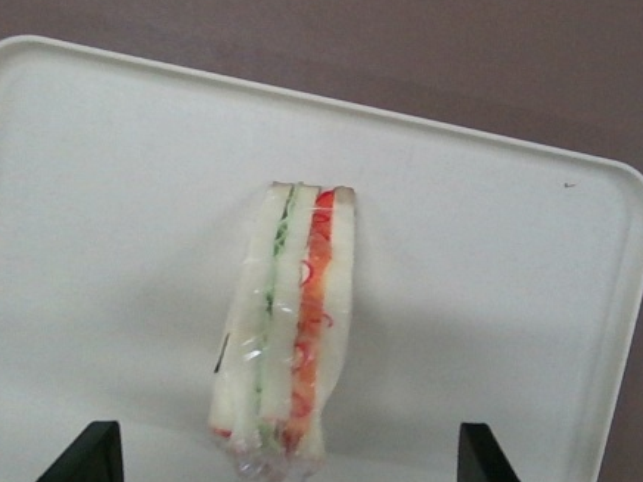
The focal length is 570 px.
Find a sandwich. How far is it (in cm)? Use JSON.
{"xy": [282, 329], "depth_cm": 25.1}
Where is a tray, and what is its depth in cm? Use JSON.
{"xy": [55, 182], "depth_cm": 30.0}
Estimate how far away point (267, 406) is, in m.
0.247
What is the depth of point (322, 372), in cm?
25.0
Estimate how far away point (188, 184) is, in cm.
30.6
